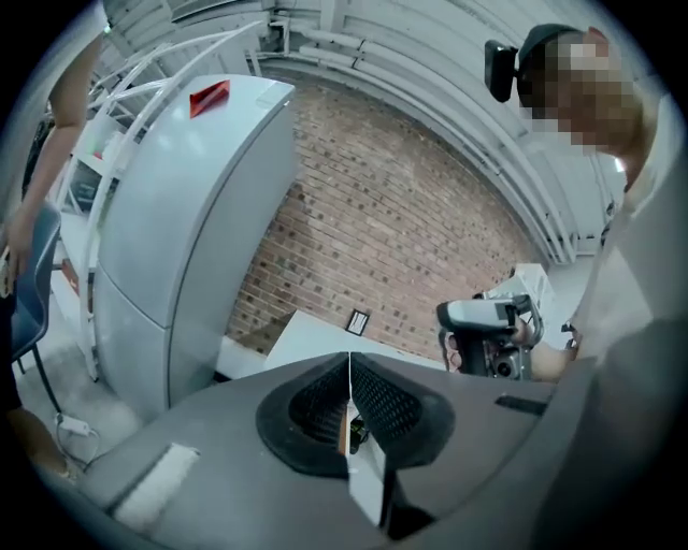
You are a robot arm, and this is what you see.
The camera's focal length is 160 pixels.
Who's farther from the camera here, the point at (348, 328) or the point at (241, 138)?
Answer: the point at (348, 328)
Range to the point at (221, 152)?
Answer: 12.7 inches
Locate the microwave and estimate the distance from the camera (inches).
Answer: microwave not visible
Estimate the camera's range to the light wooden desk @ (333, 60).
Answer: not in this picture
What's the depth to the brick wall @ (430, 214)?
Answer: 43.5 inches
